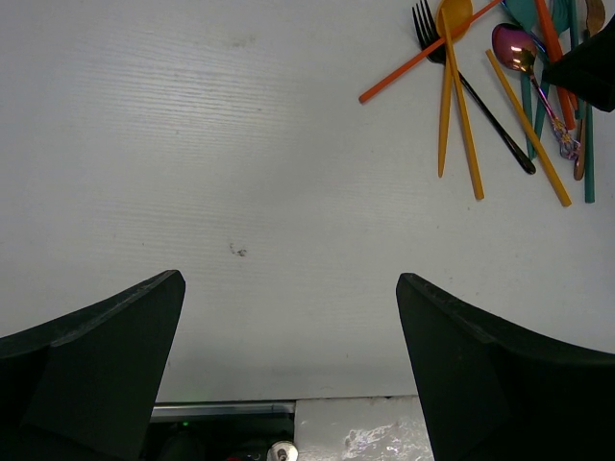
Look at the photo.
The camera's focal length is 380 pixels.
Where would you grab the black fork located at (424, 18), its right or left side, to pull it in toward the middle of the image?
Left
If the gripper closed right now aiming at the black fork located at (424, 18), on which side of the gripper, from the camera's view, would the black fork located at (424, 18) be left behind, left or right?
Right
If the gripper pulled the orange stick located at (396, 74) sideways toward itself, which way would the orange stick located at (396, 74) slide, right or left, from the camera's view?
Left
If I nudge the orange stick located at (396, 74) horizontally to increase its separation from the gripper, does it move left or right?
Right
